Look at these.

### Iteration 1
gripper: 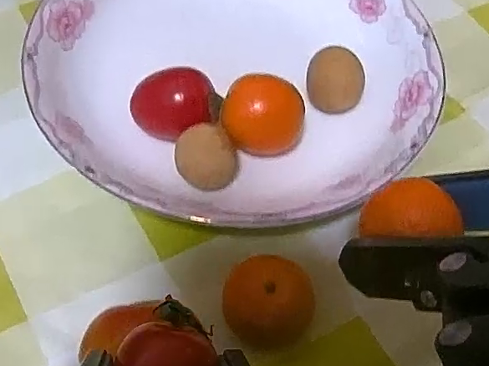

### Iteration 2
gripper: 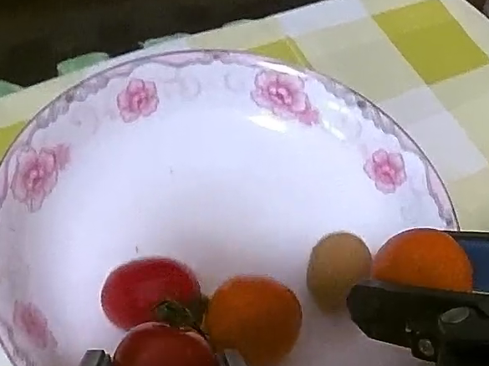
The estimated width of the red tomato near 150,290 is 19mm.
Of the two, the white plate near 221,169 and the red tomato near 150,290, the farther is the white plate.
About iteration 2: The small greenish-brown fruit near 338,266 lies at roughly 224mm from the camera.
